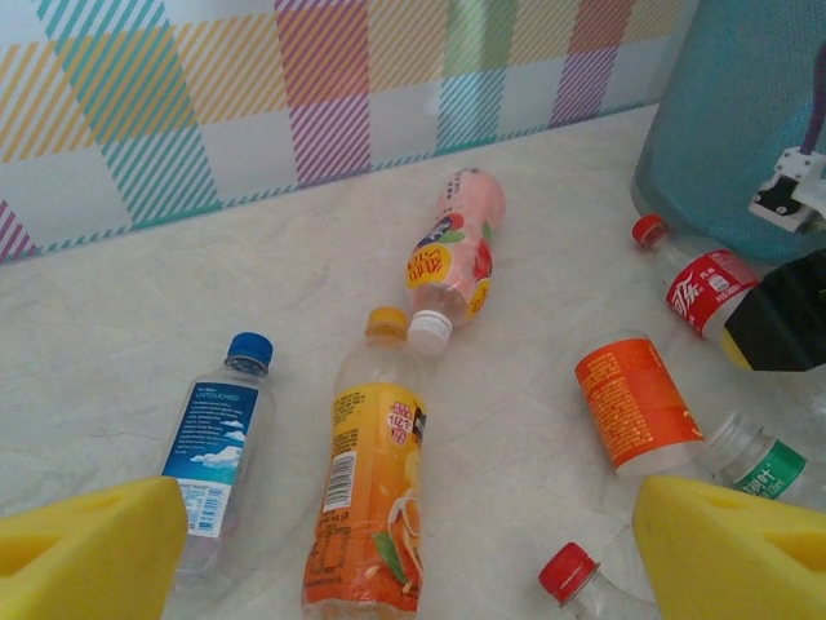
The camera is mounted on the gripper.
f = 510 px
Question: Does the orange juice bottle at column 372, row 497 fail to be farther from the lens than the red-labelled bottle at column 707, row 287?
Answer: yes

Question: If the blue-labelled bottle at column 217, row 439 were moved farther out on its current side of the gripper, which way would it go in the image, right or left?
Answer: left

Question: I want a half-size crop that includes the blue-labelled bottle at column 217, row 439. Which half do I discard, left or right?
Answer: right

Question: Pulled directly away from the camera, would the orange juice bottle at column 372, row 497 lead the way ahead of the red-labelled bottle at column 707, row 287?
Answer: no

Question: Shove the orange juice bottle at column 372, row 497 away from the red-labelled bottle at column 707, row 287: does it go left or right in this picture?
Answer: left

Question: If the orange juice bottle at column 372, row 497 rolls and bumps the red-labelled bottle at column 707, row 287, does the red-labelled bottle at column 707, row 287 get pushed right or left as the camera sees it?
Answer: right

